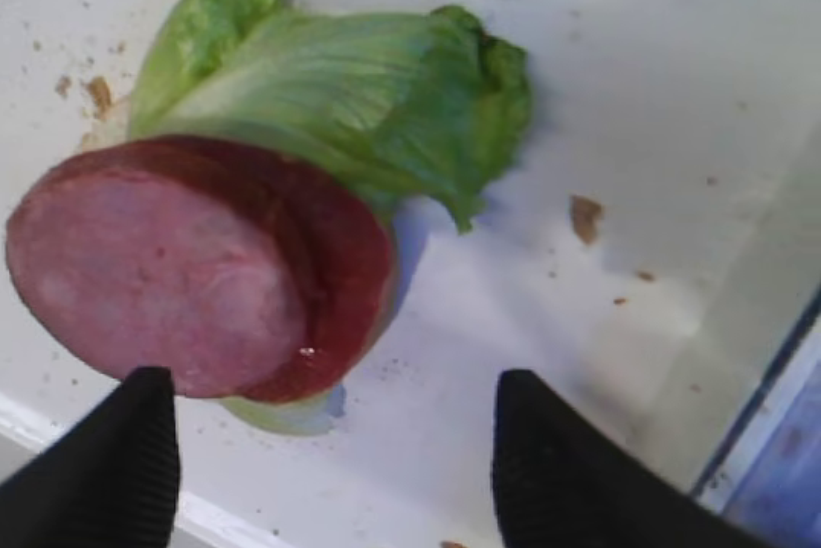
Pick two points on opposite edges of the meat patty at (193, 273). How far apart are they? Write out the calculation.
Real size ≈ 6.4 cm
Edge pixels: (8, 226), (302, 302)
Size in pixels = √((302 - 8)² + (302 - 226)²) = 304 px
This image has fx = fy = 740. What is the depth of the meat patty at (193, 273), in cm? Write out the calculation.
Distance = focal length × real size / size in pixels = 740 × 6.4 / 304 = 15.6 cm
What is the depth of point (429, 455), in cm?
20.0
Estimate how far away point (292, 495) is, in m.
0.219
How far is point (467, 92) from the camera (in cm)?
16.0
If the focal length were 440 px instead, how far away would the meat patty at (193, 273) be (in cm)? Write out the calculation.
Distance = focal length × real size / size in pixels = 440 × 6.4 / 304 = 9.3 cm
